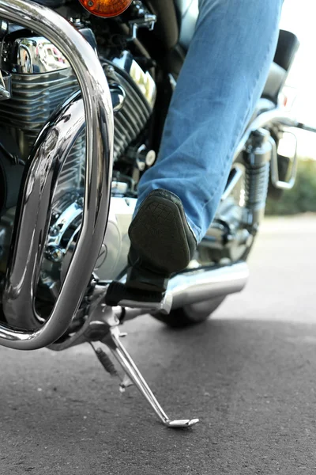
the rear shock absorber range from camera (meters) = 3.00
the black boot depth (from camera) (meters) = 2.00
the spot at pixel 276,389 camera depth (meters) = 2.60
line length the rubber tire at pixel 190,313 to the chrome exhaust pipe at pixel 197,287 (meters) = 0.71
